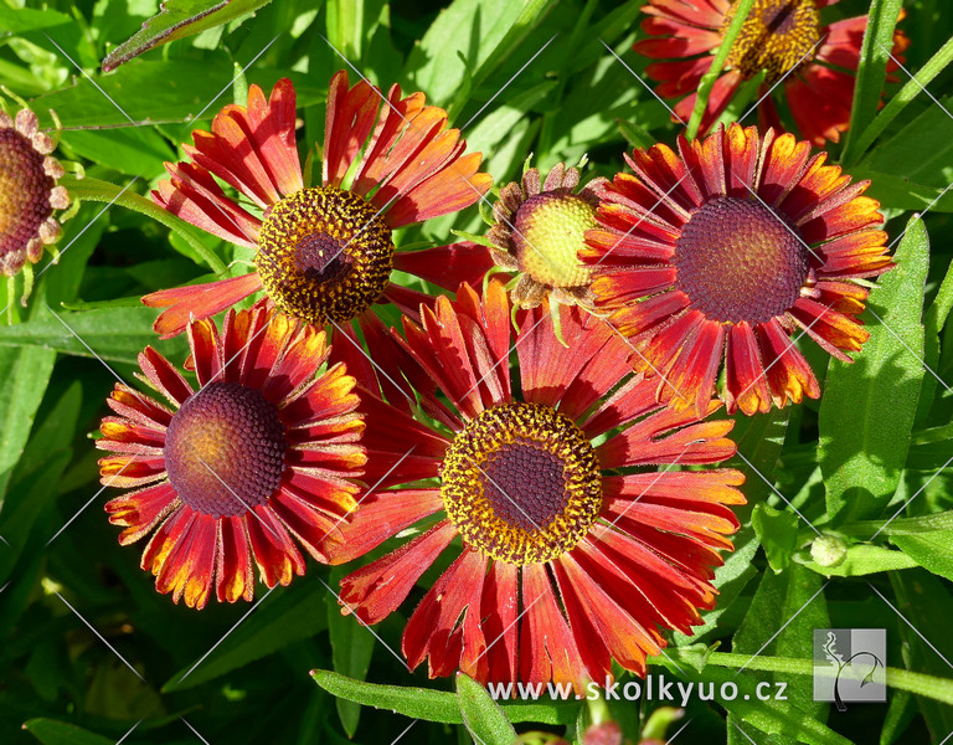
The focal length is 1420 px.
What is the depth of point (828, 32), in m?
0.23
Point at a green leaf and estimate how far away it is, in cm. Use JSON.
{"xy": [877, 392], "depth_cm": 18.6}
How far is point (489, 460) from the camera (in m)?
0.18
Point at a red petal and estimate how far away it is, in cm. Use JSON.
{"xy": [199, 302], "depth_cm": 19.0}
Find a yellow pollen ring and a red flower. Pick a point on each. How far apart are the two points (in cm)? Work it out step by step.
Yellow pollen ring: at (521, 483), depth ≈ 18.3 cm
Red flower: at (532, 497), depth ≈ 18.3 cm
Offset in the image plane ≈ 0.2 cm
Depth offset = 18.3 − 18.3 = 0.0 cm
Total distance = √(offset in the image plane² + depth offset²) = √(0.2² + 0.0²) = 0.2 cm
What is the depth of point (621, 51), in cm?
23.3
